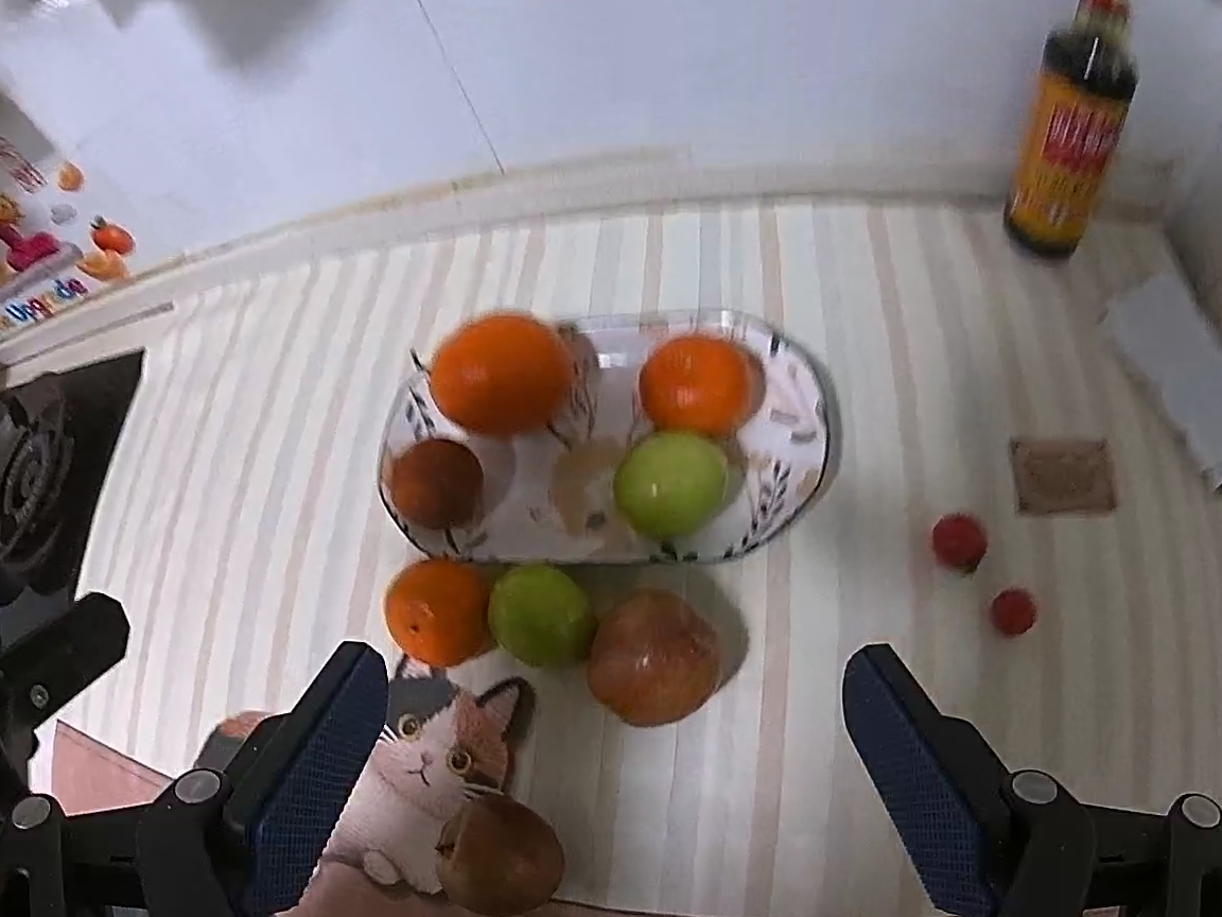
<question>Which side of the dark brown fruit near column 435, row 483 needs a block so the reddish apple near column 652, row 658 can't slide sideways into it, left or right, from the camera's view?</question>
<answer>right</answer>
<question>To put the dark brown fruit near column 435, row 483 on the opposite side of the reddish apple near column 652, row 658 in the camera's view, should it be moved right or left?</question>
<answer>right</answer>
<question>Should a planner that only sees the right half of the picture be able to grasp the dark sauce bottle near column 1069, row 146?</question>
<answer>yes</answer>
